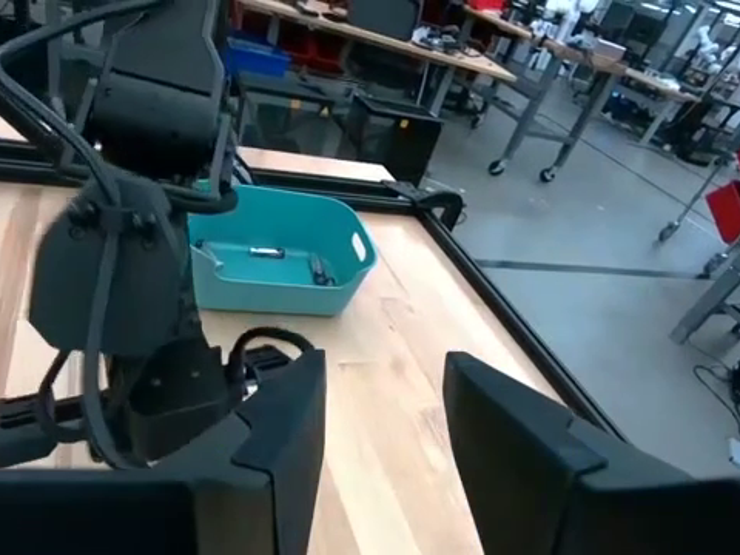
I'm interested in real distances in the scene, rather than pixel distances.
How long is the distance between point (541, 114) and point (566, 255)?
1.957 meters

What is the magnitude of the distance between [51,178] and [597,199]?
429.3cm

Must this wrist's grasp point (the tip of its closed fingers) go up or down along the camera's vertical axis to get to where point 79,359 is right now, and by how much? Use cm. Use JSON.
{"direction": "down", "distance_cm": 4.9}

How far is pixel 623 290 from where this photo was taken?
9.731ft

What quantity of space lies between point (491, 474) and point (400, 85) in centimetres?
342.6

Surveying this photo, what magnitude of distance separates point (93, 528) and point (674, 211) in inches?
213.54

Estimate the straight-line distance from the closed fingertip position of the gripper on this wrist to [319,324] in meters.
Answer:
0.434

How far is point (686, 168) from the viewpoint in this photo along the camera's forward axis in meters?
5.639

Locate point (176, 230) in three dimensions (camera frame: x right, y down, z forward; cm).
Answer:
(-8.5, -2.0, 21.3)

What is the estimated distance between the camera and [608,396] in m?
2.081

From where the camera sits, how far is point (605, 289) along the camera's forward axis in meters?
2.901

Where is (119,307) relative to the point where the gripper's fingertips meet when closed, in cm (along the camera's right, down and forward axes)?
(-10.7, -0.7, 9.0)

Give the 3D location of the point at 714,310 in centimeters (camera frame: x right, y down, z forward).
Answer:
(175.6, 17.0, 263.2)

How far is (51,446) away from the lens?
0.255 m

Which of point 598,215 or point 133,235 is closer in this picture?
point 133,235

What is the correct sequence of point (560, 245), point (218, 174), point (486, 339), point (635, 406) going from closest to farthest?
1. point (218, 174)
2. point (486, 339)
3. point (635, 406)
4. point (560, 245)

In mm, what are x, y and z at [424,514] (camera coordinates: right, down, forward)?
(43, 188, 397)

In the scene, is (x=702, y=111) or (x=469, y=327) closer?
(x=469, y=327)

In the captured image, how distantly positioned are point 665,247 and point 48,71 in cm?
407.1

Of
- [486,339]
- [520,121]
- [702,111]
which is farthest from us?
[702,111]

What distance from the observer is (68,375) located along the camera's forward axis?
0.383 metres

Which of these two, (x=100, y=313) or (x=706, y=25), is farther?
(x=706, y=25)

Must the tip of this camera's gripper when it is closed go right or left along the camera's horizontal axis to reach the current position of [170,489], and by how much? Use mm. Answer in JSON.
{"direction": "left", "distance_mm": 18}

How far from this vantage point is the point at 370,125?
249.1cm

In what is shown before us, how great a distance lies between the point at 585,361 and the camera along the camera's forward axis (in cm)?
223.5

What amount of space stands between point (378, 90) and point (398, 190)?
97.16 inches

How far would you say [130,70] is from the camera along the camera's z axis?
23.4 centimetres
